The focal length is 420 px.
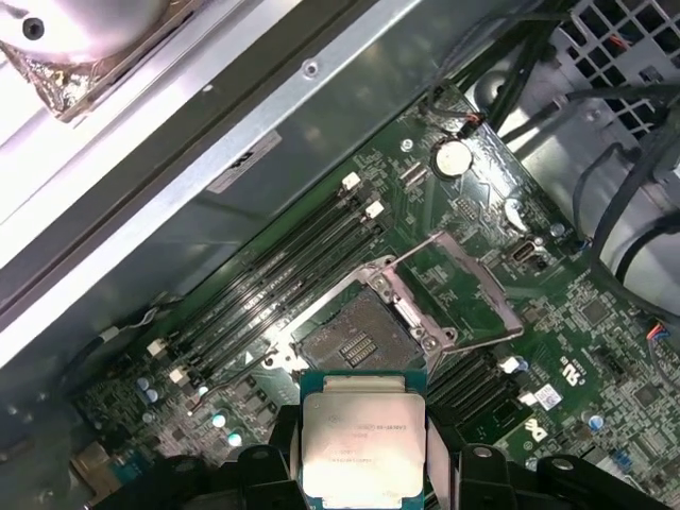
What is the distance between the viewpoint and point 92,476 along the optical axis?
0.240 metres

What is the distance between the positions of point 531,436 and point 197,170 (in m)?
0.247

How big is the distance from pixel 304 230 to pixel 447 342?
0.105 metres

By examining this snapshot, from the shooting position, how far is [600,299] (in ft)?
0.811

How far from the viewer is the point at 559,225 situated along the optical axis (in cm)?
24.5

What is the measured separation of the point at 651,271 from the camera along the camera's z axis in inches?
10.09

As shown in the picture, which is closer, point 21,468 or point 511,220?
point 21,468

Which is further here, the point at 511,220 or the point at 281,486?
the point at 511,220

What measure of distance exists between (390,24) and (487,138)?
165mm

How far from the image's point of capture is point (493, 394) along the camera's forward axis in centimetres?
24.6

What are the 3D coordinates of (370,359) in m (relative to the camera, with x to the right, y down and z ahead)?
(0.019, 0.059, 0.252)

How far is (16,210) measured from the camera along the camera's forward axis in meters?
0.284

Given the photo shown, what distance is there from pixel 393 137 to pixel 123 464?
0.259m

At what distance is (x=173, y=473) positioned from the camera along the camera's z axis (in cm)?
10.1

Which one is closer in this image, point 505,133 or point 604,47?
point 604,47

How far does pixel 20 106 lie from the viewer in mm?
282

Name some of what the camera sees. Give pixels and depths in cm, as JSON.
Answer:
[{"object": "cpu", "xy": [364, 441], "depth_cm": 14.7}, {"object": "socket", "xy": [356, 341], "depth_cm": 25.3}]

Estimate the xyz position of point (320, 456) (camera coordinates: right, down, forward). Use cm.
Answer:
(-0.6, 6.9, 14.7)
